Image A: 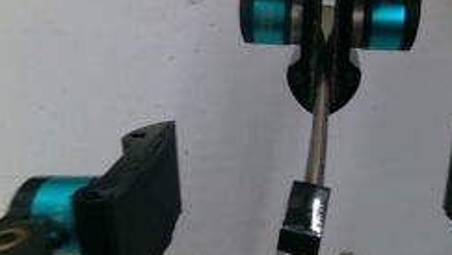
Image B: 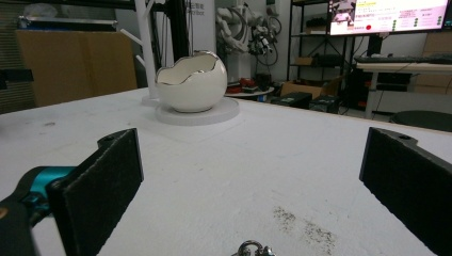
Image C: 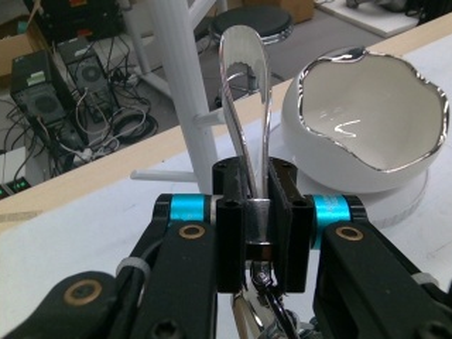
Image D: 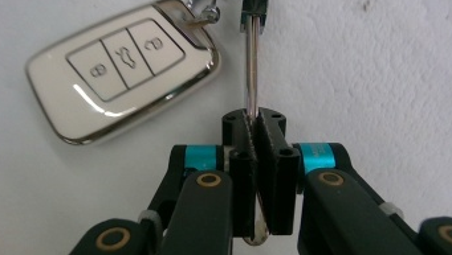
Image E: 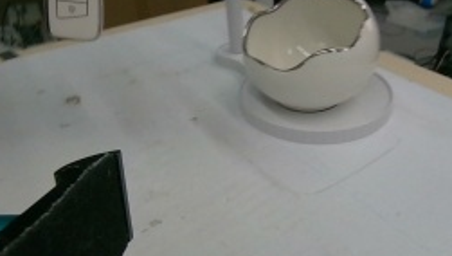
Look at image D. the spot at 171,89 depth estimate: 4.4 in
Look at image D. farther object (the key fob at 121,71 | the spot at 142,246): the key fob at 121,71
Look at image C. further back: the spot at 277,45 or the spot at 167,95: the spot at 277,45
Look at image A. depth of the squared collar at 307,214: 3.7 in
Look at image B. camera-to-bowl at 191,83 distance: 14.9 in
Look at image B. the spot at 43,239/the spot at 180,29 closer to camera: the spot at 43,239
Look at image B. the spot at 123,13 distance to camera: 76.0 in
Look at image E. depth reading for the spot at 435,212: 11.1 in
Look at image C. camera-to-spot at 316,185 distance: 11.7 in
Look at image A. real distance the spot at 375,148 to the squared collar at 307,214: 6.6 in
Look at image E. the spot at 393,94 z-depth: 16.9 in
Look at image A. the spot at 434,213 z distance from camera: 8.6 in
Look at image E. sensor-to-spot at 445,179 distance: 12.2 in
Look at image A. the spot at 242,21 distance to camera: 4.7 in
